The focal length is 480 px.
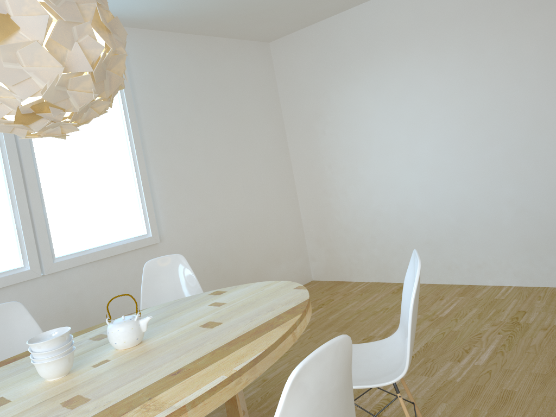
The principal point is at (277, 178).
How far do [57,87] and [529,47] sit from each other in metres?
3.48

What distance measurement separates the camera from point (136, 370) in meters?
1.69

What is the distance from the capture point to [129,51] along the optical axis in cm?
399

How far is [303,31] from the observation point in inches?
198

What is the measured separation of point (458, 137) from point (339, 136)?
121 cm

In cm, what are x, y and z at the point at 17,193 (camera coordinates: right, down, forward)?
(-172, 10, 317)

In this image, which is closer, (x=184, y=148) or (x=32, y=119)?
(x=32, y=119)

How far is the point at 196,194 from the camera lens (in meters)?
4.33

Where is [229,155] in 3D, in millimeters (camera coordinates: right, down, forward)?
(-474, -226, 4690)

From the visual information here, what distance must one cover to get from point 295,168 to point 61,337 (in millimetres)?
3808

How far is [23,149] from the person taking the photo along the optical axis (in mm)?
3234

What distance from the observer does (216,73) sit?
470 cm

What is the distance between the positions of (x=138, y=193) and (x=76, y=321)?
1057mm

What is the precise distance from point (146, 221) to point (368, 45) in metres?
2.60

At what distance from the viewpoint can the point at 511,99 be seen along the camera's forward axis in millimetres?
3813

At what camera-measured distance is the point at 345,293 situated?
468 cm

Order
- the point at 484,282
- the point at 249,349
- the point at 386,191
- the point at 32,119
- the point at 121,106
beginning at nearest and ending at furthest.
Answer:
the point at 32,119
the point at 249,349
the point at 121,106
the point at 484,282
the point at 386,191

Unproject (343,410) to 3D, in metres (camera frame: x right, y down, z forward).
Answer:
(0.17, 0.60, 1.25)

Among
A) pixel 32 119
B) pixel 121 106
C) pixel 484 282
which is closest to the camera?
pixel 32 119

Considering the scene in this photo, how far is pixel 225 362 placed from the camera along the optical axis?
1.61 m

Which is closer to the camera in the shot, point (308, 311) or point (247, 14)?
point (308, 311)

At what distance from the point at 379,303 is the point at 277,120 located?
2234 mm

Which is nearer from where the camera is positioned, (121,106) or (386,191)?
(121,106)
